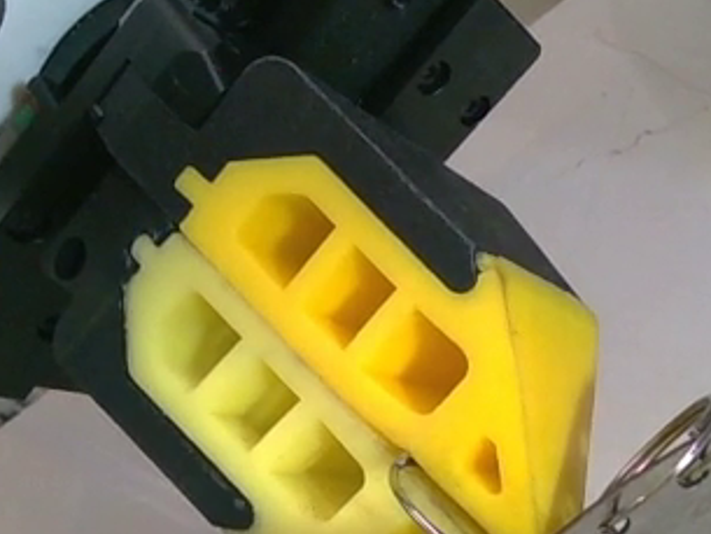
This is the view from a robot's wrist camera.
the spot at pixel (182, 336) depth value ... 0.124 meters.
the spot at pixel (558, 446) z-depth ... 0.110 meters.
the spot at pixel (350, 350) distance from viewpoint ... 0.112 meters.
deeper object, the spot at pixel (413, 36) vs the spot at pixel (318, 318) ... The spot at pixel (413, 36).
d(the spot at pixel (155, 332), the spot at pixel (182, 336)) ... 0.004 meters.
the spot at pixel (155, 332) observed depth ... 0.122 meters.
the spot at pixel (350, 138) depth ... 0.112 meters.
